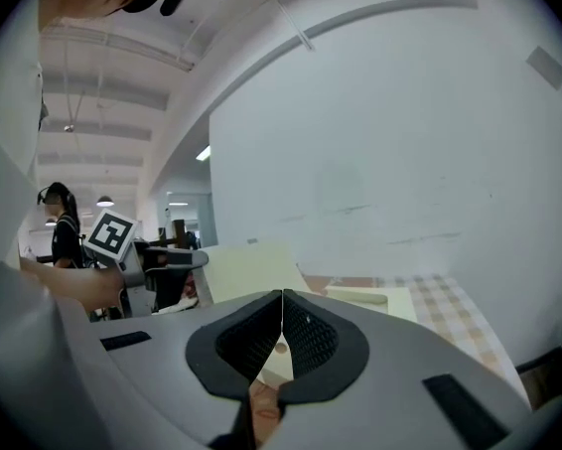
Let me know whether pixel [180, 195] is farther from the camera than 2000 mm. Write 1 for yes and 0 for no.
1
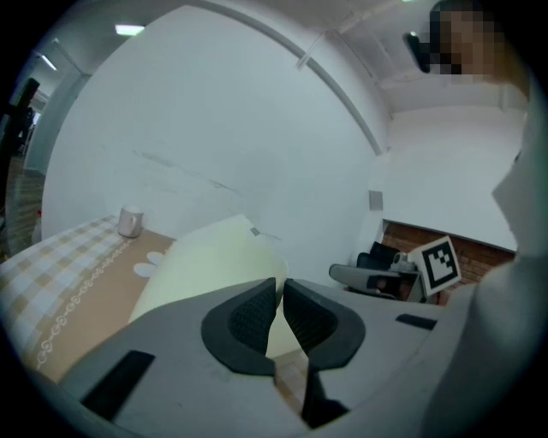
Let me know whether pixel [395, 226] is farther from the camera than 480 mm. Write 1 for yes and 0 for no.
1
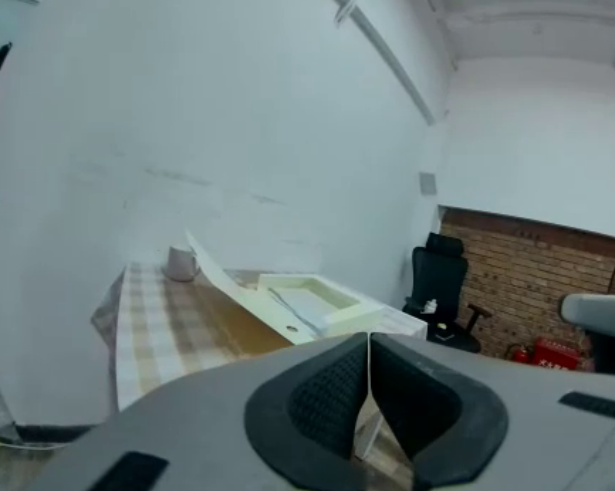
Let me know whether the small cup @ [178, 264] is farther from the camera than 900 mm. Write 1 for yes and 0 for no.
0
